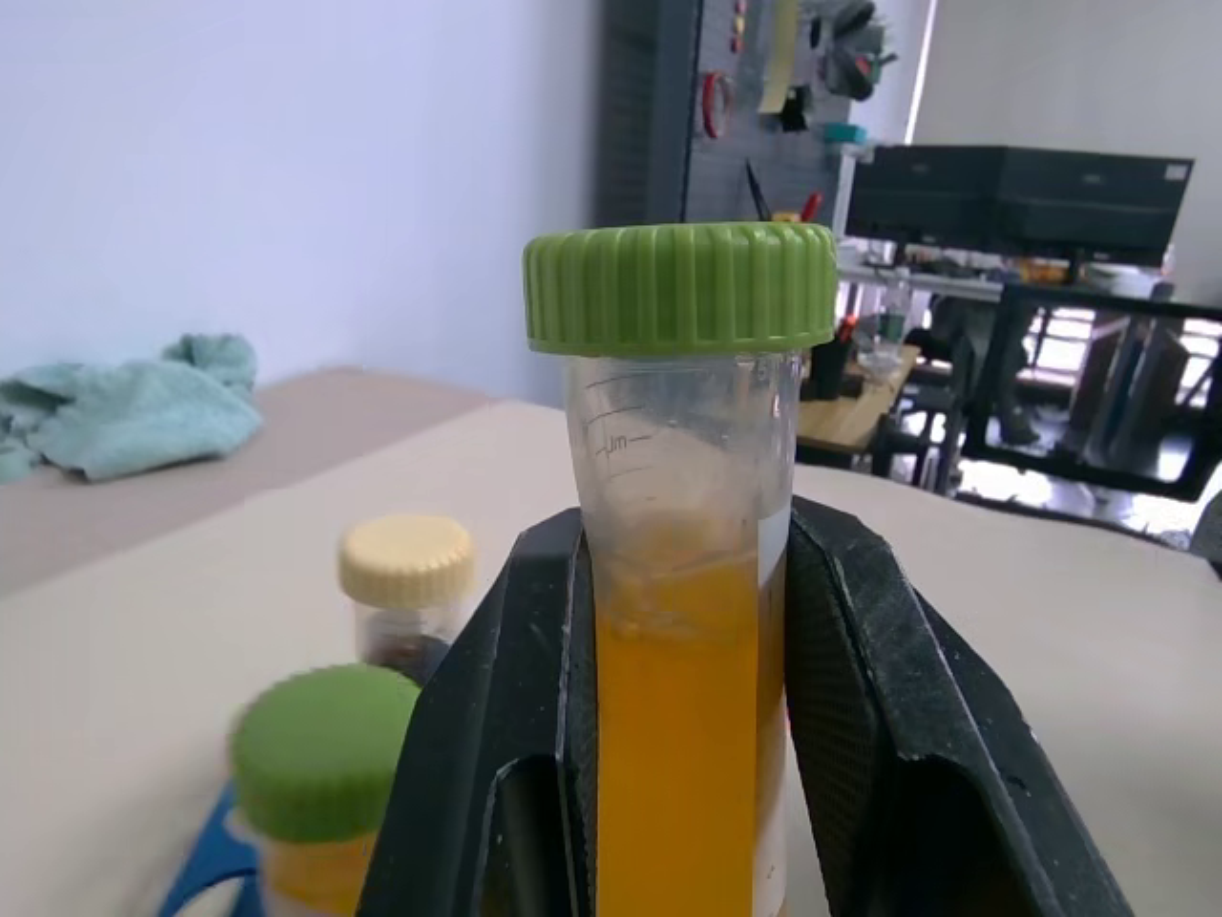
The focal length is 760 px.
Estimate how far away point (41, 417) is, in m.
0.521
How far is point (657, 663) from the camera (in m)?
0.085
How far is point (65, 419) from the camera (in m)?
0.522
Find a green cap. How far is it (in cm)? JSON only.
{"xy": [684, 287], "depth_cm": 7.0}
